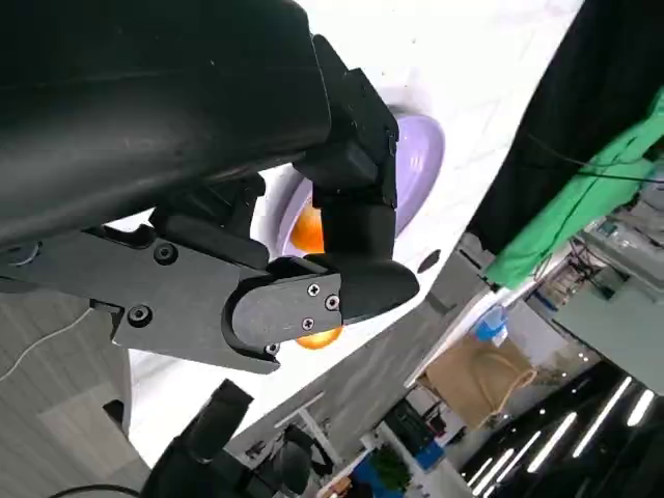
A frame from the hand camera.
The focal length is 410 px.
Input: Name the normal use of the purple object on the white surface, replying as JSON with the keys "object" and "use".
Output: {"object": "purple bowl", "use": "holding food or small items"}
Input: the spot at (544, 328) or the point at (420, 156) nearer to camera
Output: The point at (420, 156).
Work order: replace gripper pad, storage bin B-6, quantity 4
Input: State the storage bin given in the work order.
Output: Bin B-6
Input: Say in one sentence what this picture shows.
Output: A black and grey robotic gripper is held over a white tabletop with a purple bowl and orange round objects, in a cluttered indoor workspace.
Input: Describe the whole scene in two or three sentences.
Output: The view is tilted, with dark robot gripper parts filling much of the left and centre above a white tabletop. A purple bowl and orange round items sit partly hidden behind the gripper. Beyond the table are a grey floor, a bright green cloth, a cardboard-coloured box, assorted clutter and bright strip lights on a dark ceiling.
